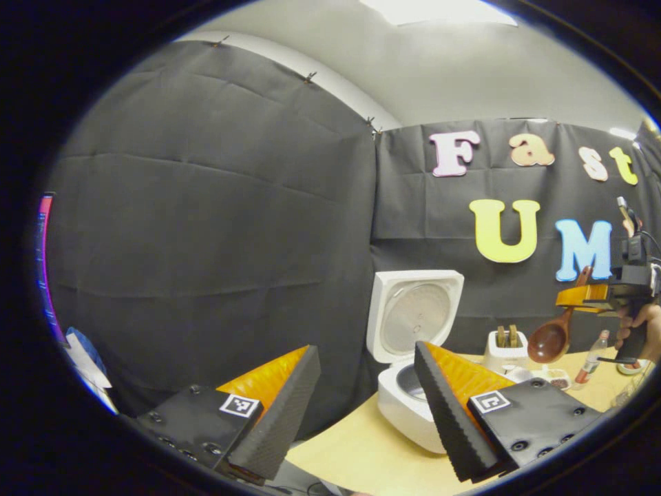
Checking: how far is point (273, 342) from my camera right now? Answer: 73.1cm
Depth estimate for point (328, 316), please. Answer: 95.5cm
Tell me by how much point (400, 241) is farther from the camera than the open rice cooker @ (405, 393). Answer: 76.2cm
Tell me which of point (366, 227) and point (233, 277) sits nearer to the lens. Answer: Point (233, 277)
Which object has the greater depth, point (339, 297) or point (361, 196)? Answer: Point (361, 196)
